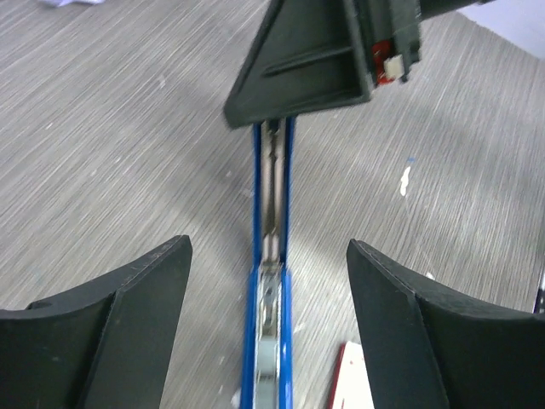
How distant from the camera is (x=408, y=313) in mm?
84

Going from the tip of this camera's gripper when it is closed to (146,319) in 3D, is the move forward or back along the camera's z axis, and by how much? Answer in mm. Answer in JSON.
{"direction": "back", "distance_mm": 52}

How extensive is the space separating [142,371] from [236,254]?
166 mm

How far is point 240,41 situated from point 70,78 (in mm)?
165

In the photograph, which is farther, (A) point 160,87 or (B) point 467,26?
(B) point 467,26

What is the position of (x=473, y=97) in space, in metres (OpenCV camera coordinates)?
(0.227, -0.123, 0.373)

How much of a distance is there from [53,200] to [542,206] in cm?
44.6

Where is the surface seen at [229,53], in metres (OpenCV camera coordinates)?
(-0.043, -0.153, 0.333)

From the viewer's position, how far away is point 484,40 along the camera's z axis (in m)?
0.416

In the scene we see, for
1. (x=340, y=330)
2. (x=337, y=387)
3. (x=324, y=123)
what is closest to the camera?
(x=337, y=387)

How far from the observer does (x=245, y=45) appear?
0.341m

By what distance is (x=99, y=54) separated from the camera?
305 millimetres

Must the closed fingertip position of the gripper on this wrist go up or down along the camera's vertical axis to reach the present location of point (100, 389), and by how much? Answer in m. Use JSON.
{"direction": "down", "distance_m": 0.024}

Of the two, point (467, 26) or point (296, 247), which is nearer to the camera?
point (296, 247)

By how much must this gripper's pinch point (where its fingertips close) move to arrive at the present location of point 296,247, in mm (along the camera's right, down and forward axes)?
(22, 17, 122)

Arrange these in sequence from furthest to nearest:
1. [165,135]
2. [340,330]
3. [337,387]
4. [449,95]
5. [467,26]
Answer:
[467,26], [449,95], [165,135], [340,330], [337,387]

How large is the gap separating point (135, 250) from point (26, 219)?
0.269 feet

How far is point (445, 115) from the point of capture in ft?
1.166

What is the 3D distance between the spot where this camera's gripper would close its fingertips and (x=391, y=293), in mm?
66

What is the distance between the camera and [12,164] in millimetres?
255

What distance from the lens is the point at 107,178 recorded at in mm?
264

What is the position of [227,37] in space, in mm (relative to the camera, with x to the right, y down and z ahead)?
(-46, -173, 340)

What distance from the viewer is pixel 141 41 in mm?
319

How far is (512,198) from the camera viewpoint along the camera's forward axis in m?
0.330

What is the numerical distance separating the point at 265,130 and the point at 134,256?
135 millimetres

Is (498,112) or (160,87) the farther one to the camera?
(498,112)

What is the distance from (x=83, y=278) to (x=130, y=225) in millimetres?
49
